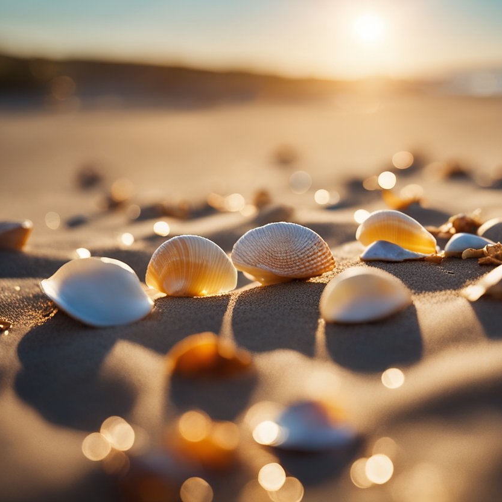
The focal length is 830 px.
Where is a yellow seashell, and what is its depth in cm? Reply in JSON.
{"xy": [282, 253], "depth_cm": 32.9}
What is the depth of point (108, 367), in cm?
27.2
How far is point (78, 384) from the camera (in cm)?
26.6
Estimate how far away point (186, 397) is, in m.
0.257
